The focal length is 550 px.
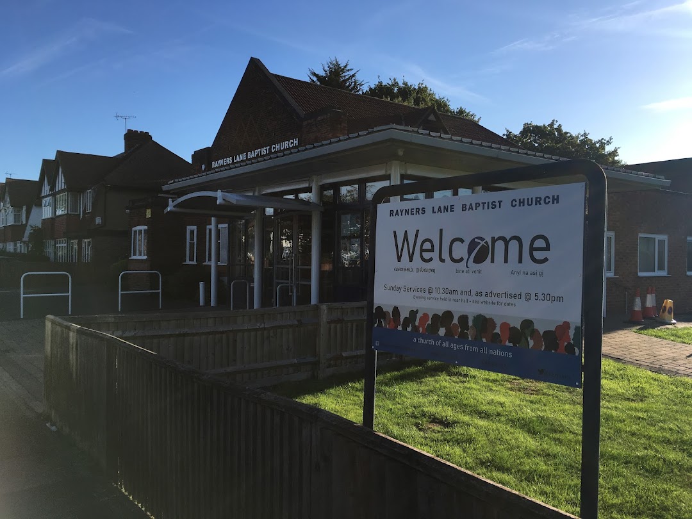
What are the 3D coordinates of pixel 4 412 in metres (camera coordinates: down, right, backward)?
(1.74, -3.88, -6.28)

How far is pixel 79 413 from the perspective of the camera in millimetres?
5129

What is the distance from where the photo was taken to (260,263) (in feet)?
46.1

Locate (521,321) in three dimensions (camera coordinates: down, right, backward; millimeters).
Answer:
(311, 880, -2777)

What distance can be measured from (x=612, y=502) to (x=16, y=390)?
7078 mm

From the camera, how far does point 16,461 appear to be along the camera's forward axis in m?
4.90

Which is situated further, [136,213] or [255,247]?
[136,213]

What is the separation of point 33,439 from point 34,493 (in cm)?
132

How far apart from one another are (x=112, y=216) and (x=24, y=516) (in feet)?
107

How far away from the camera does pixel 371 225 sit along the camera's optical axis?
12.2 ft

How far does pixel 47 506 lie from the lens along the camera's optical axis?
404 cm

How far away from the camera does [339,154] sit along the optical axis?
9.54m

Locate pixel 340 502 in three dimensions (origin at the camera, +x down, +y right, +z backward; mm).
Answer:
(1063, -24, -2416)

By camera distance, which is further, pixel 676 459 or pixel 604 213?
pixel 676 459

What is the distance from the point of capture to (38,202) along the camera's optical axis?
53.1 m

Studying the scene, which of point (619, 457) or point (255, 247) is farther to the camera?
point (255, 247)

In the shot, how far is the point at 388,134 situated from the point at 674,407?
5046 millimetres

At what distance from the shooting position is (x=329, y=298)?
11.8m

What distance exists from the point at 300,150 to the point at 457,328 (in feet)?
24.6

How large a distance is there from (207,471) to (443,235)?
1.95m

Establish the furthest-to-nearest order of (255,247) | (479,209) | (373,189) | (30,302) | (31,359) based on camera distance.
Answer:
(30,302) → (255,247) → (373,189) → (31,359) → (479,209)

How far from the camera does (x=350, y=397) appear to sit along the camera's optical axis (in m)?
6.53

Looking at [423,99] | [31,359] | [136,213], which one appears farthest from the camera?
[423,99]
